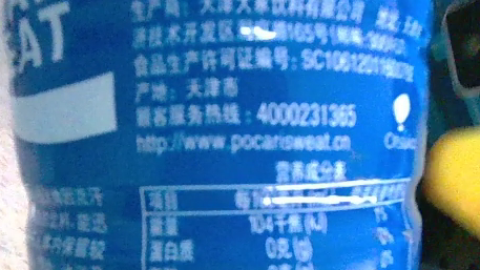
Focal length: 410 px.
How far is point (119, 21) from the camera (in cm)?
5.1
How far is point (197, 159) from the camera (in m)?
0.052
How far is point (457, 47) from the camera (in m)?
0.192
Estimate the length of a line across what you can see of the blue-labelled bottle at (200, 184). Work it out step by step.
Physical span ≈ 6.2 cm
Endpoints: (25, 184), (415, 184)
Span in the image = 415 - 25 = 390 px
